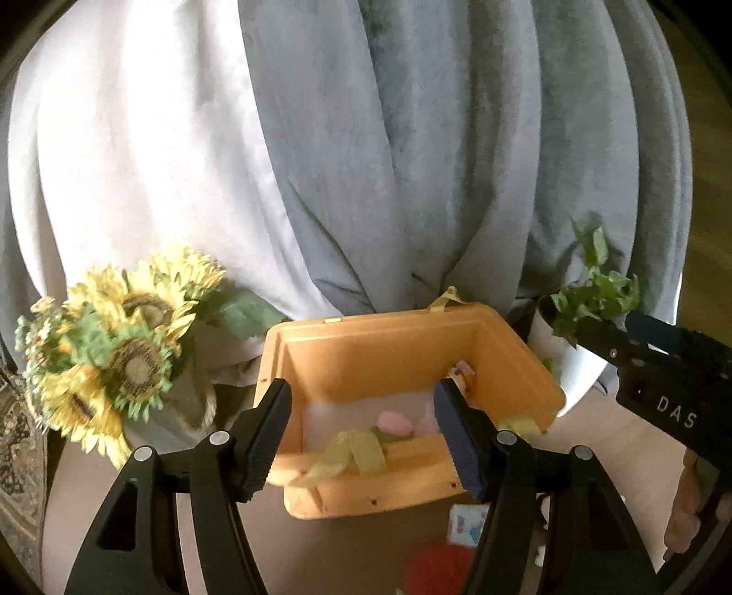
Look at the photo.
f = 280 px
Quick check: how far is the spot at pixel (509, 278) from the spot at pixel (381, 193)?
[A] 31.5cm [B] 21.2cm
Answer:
B
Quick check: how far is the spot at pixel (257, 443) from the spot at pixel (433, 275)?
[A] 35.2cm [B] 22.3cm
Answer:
A
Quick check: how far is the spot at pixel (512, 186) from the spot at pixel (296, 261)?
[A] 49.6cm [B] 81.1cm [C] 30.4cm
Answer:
C
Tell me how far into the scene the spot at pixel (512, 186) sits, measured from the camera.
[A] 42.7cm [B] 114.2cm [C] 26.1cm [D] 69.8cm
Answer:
C
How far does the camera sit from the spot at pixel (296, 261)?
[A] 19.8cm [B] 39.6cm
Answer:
B
